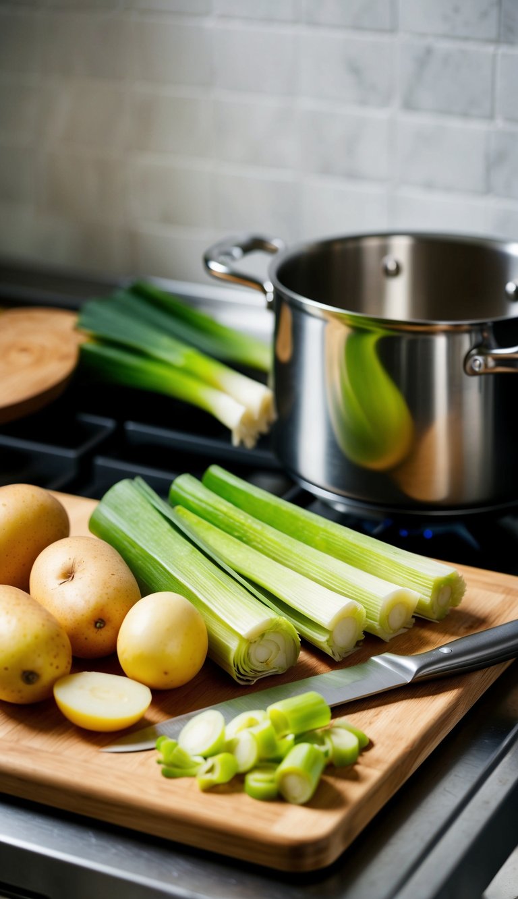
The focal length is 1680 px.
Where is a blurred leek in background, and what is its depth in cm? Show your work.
Location: (178, 356)
Edges: (83, 307), (274, 407)
Apparent size = sqrt((274 - 83)^2 + (407 - 307)^2) = 216 px
Physical size: about 19.2 cm
Distance = focal length * physical size / apparent size = 1680 * 19.2 / 216 = 149.3 cm
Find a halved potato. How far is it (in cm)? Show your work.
Location: (102, 701)
Edges: (54, 695), (148, 705)
Apparent size = sqrt((148 - 54)^2 + (705 - 695)^2) = 95 px
Physical size: about 5.8 cm
Distance = focal length * physical size / apparent size = 1680 * 5.8 / 95 = 102.6 cm
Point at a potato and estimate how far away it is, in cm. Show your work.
Location: (85, 591)
Edges: (63, 539), (110, 653)
Apparent size = sqrt((110 - 63)^2 + (653 - 539)^2) = 123 px
Physical size: about 8.1 cm
Distance = focal length * physical size / apparent size = 1680 * 8.1 / 123 = 110.6 cm
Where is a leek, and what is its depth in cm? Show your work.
Location: (347, 545)
Edges: (204, 475), (461, 599)
Apparent size = sqrt((461 - 204)^2 + (599 - 475)^2) = 285 px
Physical size: about 20.0 cm
Distance = focal length * physical size / apparent size = 1680 * 20.0 / 285 = 117.9 cm
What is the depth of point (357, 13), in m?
1.497
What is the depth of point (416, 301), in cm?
140.4
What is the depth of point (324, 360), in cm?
122.2
